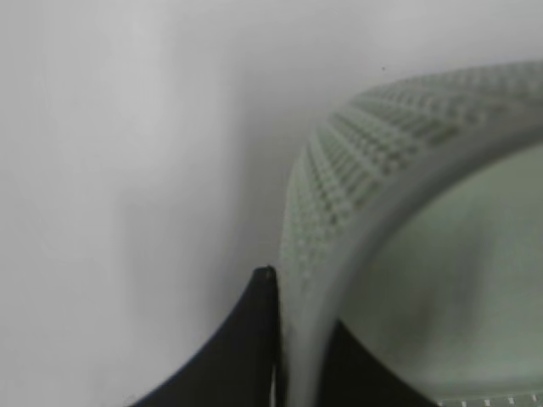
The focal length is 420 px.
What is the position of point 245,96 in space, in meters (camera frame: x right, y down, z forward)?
(-0.011, -0.039, 0.175)

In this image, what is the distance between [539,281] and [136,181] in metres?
0.169

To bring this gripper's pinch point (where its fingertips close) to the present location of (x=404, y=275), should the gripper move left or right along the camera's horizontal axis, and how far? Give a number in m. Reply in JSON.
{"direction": "right", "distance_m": 0.049}

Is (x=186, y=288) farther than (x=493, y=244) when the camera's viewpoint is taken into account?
Yes

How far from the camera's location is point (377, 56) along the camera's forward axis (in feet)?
0.577

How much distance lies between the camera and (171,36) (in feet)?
0.541

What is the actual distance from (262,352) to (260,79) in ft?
0.401

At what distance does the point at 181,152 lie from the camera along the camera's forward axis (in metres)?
0.180

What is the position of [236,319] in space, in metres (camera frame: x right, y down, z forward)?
(-0.007, 0.028, 0.089)

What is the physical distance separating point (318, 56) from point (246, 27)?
0.032m

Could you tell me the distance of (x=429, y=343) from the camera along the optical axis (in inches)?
6.80

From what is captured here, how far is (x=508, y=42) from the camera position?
0.592 feet

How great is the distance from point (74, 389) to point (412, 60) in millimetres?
224

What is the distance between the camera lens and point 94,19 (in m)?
0.160

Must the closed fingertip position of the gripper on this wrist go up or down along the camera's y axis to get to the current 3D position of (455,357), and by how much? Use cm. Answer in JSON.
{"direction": "down", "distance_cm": 3.8}

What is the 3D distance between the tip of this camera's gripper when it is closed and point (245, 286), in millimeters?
86

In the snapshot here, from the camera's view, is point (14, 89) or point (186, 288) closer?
point (14, 89)

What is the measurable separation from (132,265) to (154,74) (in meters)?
0.087

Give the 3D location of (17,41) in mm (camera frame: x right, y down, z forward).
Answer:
(-96, -56, 159)

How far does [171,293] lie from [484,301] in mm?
137

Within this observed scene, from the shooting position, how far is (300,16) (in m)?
0.168

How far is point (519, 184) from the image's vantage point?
0.154 metres

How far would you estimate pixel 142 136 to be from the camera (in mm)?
176

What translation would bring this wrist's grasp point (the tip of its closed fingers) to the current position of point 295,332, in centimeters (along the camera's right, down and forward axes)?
(0.3, -0.2, -3.4)
